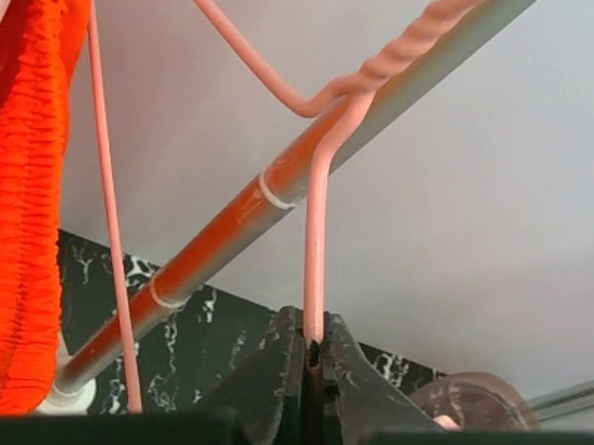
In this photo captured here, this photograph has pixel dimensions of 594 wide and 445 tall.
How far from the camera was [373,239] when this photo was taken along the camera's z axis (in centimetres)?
57.1

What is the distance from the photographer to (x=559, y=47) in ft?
1.25

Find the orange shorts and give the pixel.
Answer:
[0, 190]

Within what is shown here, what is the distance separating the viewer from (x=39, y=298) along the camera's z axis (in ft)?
0.62

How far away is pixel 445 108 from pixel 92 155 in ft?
0.98

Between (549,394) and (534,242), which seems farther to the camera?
(549,394)

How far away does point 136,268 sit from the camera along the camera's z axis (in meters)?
0.63

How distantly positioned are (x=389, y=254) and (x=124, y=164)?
0.887 feet

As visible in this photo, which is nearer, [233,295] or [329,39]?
[329,39]

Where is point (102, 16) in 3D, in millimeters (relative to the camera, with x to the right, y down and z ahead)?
(-129, -136, 394)

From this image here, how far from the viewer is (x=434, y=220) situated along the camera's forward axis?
1.767ft

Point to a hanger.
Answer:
(319, 198)

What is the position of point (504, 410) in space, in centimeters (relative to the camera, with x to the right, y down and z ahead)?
(27.8, 25.2, 74.2)

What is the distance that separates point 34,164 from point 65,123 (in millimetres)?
17

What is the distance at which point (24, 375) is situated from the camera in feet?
0.59

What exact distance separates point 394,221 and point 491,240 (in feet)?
0.33

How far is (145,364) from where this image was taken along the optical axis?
581 mm

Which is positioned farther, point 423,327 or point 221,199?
point 423,327

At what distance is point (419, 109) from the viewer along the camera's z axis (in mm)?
433
